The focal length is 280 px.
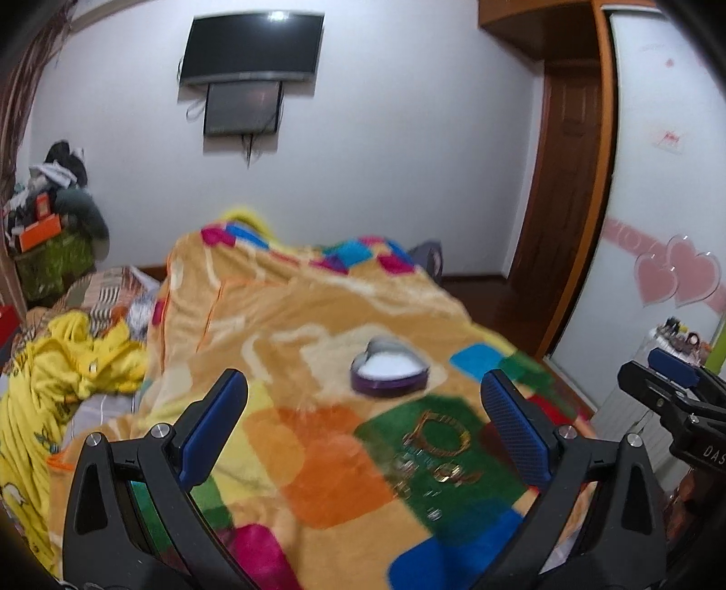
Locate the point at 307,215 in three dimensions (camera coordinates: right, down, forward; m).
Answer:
(-0.324, -0.442, 1.540)

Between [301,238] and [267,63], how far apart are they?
1039 mm

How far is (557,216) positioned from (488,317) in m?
0.921

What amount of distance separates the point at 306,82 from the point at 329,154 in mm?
448

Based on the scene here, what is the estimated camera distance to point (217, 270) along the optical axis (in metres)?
0.626

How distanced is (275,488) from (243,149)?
1.516 metres

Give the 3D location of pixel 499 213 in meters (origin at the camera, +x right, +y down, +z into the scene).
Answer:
(1.074, -0.630, 1.962)

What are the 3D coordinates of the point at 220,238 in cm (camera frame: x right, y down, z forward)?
(-38.1, -14.6, 66.5)

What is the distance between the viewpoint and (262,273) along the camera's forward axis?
65.6 centimetres

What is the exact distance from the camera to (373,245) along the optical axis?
36.86 inches

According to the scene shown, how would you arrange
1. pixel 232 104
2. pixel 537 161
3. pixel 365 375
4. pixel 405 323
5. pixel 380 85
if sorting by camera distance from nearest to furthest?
pixel 365 375, pixel 405 323, pixel 232 104, pixel 380 85, pixel 537 161

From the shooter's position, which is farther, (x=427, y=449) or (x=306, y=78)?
(x=306, y=78)

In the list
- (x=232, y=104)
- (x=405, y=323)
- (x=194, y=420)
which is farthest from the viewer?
(x=232, y=104)

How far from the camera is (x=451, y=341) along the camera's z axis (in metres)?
0.445

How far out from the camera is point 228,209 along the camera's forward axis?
1.370 meters

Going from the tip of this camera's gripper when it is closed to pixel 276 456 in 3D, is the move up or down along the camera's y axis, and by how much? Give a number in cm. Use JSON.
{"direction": "down", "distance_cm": 11.1}

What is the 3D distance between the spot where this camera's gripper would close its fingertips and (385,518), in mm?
165

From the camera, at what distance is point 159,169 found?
3.641ft

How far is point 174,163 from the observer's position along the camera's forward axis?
1.132 meters

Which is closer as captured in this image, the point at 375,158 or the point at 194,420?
the point at 194,420

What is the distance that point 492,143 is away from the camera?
1.653 meters

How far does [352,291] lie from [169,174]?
136.2 centimetres

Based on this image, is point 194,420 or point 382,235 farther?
point 382,235

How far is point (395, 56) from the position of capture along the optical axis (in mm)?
1201

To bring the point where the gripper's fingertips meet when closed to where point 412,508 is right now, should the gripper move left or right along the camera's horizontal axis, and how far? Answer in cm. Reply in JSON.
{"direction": "right", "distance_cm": 4.4}

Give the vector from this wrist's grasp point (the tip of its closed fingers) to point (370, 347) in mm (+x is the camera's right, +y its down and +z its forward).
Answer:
(10, 43, 264)

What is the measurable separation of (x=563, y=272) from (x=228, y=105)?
230.8 centimetres
